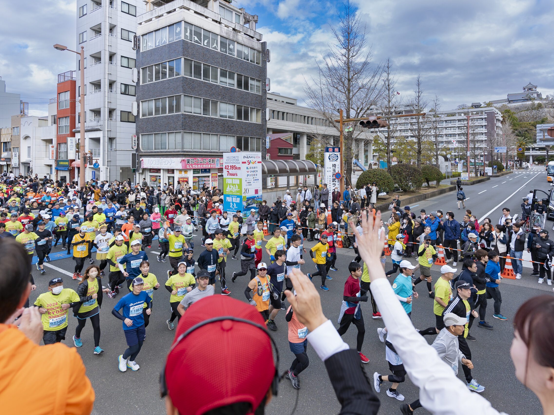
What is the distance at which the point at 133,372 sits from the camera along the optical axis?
6.20 m

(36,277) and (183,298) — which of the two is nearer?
(183,298)

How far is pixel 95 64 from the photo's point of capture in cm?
4045

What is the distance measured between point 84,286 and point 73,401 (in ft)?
20.4

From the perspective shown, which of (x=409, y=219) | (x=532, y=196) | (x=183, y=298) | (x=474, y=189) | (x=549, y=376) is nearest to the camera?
(x=549, y=376)

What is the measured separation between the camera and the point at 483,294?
783 centimetres

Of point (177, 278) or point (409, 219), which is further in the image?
point (409, 219)

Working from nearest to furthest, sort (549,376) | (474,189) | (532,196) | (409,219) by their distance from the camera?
(549,376) < (409,219) < (532,196) < (474,189)

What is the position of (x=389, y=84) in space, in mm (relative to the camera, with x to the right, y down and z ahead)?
(10988, -11957, 33356)

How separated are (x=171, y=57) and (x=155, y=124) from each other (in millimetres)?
6517

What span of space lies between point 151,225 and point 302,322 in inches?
531

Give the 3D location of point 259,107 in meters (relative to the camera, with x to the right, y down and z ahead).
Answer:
(-2.00, -11.33, 38.99)

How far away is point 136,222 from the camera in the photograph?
16.0 meters

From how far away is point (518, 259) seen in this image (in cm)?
1154

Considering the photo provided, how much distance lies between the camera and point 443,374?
1.40 meters

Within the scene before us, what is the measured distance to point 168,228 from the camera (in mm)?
12584

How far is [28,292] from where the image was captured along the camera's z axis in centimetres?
153

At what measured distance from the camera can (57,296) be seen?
627 centimetres

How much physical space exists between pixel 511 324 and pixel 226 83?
33.3 m

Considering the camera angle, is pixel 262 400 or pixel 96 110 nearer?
pixel 262 400

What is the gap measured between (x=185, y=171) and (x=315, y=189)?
1254 centimetres

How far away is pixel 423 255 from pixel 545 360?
30.6 ft

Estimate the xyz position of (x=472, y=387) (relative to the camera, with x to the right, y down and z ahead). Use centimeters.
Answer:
(313, 288, 544)
